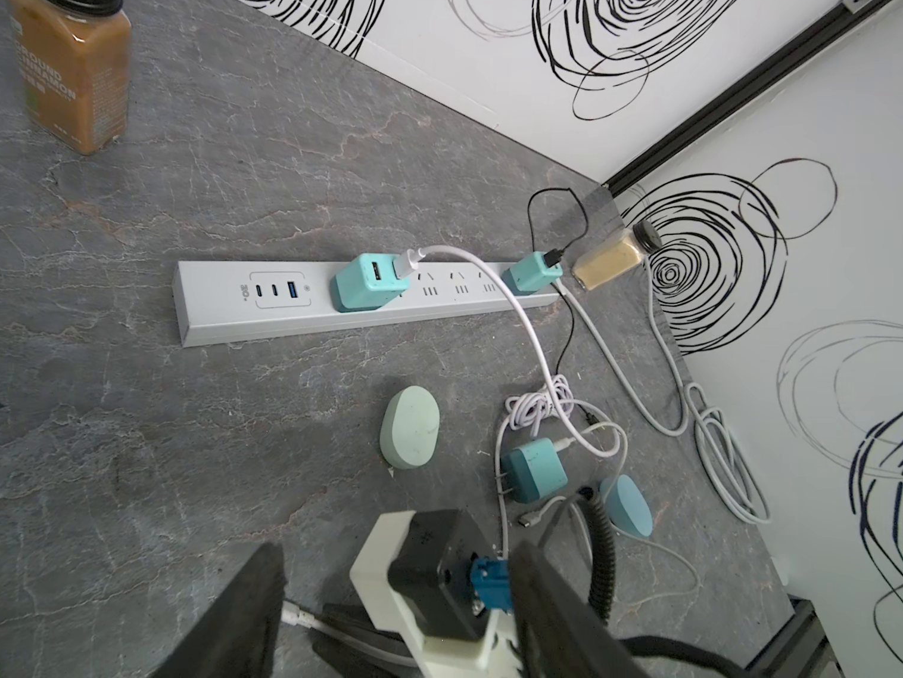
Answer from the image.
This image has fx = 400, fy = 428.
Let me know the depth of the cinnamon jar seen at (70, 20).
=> The cinnamon jar seen at (70, 20) sits about 207 mm away.
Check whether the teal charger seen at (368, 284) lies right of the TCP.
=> No.
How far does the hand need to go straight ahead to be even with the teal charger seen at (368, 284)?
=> Roughly 185 mm.
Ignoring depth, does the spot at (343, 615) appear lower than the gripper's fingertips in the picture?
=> Yes.
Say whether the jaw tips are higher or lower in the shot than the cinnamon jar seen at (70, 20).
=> The jaw tips are lower in the shot.
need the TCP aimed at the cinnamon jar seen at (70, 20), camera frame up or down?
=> Go up.
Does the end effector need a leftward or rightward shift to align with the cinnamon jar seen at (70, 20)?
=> Left, that's it.
